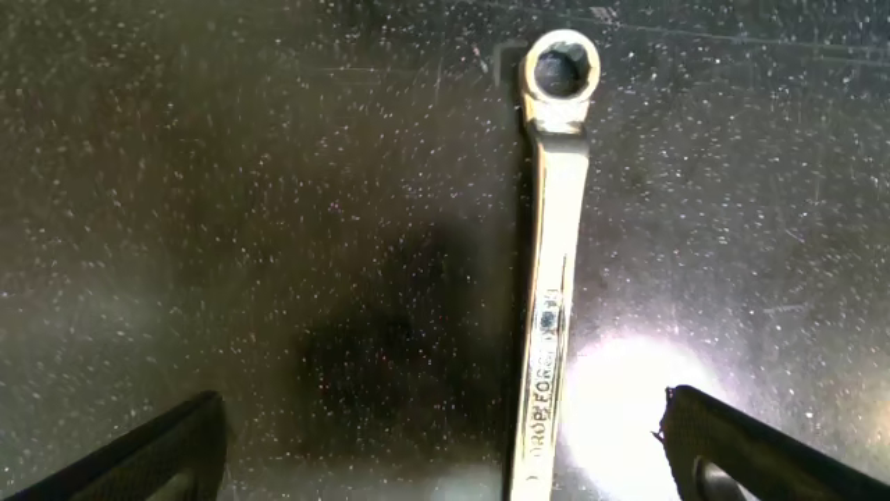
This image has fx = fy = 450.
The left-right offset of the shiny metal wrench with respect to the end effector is 3.3 cm right.
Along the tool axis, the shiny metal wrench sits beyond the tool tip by 7.9 cm.
